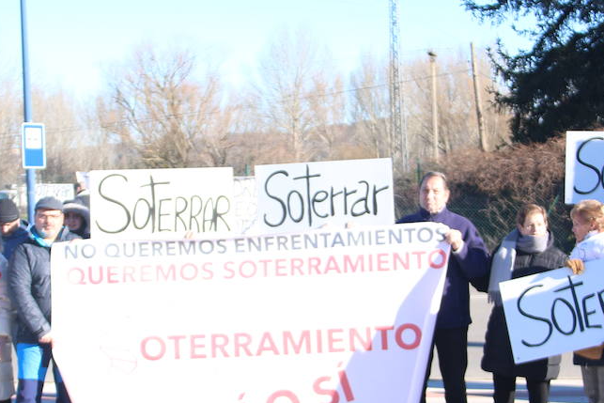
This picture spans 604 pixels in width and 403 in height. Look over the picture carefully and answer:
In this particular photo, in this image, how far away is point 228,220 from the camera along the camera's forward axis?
8.15 m

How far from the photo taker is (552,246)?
7.58 metres

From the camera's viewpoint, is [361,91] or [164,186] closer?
[164,186]

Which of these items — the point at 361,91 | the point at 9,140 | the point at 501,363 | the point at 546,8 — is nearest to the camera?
the point at 501,363

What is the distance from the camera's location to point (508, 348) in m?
7.33

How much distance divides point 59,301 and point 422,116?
6744 centimetres

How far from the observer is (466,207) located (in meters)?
25.2

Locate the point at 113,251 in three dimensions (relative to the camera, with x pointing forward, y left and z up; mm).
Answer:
(7464, 1303, -344)

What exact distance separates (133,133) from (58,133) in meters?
29.2

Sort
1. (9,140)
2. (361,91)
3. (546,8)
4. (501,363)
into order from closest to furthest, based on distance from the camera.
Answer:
1. (501,363)
2. (546,8)
3. (9,140)
4. (361,91)

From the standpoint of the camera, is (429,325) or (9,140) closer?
(429,325)

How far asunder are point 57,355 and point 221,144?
3609 centimetres

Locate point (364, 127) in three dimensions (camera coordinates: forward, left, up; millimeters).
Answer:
(73661, -4207, 4965)

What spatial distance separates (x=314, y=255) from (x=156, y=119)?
39633 millimetres

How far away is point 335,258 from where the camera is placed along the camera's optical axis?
752 cm

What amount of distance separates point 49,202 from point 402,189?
1852cm

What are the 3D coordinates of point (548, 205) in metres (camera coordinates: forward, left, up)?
(23.71, -5.29, -0.09)

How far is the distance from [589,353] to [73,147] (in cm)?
6765

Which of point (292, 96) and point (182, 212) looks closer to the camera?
point (182, 212)

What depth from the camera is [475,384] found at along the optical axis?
10.6 m

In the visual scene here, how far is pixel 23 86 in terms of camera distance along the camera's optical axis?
69.9 feet

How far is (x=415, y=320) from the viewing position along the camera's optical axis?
24.5 feet

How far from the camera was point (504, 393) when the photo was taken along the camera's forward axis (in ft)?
24.4
